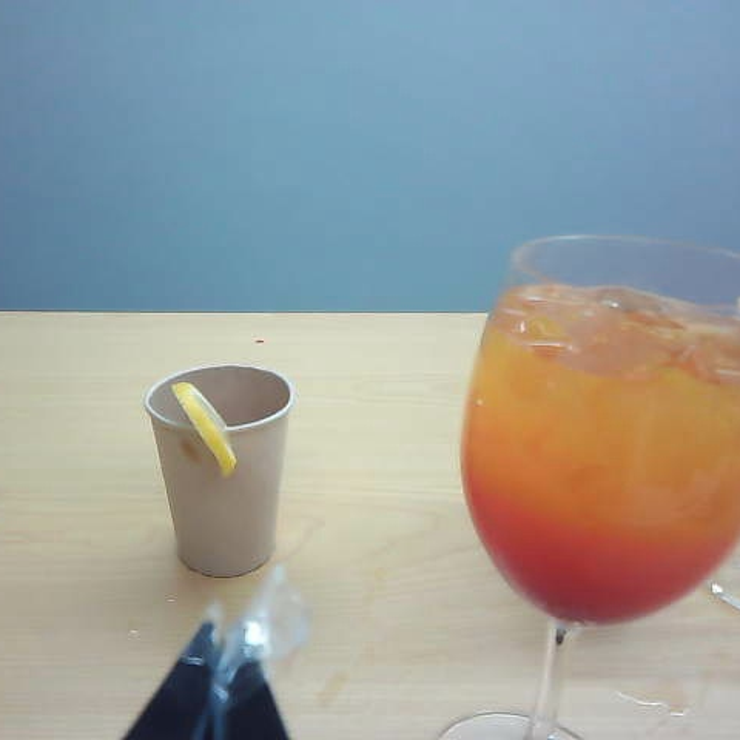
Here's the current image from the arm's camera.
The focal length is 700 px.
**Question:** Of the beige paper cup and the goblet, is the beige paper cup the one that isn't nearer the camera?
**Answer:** Yes.

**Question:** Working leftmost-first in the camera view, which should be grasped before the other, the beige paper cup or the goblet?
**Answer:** The beige paper cup.

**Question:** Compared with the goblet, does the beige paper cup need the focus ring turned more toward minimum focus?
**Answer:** No.

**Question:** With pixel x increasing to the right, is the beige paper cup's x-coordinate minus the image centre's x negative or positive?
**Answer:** Negative.

